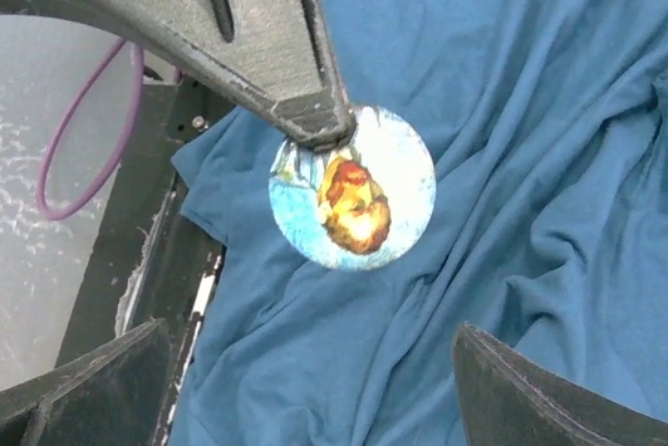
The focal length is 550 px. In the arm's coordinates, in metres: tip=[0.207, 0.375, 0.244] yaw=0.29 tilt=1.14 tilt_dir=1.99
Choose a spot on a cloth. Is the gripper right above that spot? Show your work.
Cloth: at (634, 234)
Where the gripper would land: (412, 380)
Offset right in the picture ≈ 0.144 m
Offset up in the picture ≈ 0.088 m
Picture right, in the arm's axes = (cos(yaw), sin(yaw)) = (cos(0.29), sin(0.29)) = (0.958, 0.286)
Picture up, in the arm's axes = (-sin(yaw), cos(yaw)) = (-0.286, 0.958)
Move = offset right × picture right + offset up × picture up = 0.144 × (0.958, 0.286) + 0.088 × (-0.286, 0.958) = (0.113, 0.125) m
Target = tip + move = (0.207, 0.375) + (0.113, 0.125) = (0.320, 0.500) m
Length of the move = √(0.113² + 0.125²) = 0.169 m
Lined up (within 0.02 m)? 0.169 ≥ 0.02, so no
